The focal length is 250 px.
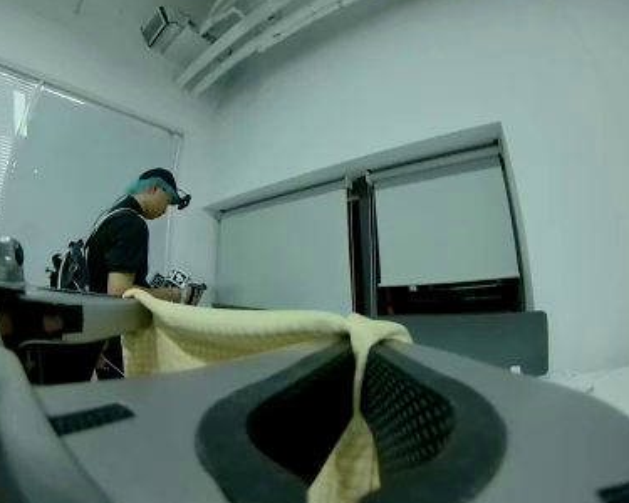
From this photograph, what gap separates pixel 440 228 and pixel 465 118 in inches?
20.89

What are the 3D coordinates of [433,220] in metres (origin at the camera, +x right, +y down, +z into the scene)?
(0.573, -0.142, 1.131)

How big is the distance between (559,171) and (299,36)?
202.2 cm

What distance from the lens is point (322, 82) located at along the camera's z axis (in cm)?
139.6

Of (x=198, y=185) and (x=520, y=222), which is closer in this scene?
(x=520, y=222)

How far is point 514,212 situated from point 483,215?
0.457 ft

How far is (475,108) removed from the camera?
837 millimetres

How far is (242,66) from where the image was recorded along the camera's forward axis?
2061mm

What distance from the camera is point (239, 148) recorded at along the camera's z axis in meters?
1.87

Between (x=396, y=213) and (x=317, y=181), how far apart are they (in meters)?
0.53

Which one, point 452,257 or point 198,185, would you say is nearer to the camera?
point 452,257

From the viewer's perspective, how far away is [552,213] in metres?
0.66

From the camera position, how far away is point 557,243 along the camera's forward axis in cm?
65.3

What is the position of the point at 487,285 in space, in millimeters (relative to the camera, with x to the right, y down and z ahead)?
(769, 179, 988)

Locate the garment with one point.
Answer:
[233,332]

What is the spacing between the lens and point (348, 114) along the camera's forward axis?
1.26m

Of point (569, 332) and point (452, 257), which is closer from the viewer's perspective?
point (569, 332)

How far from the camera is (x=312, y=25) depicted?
1531mm
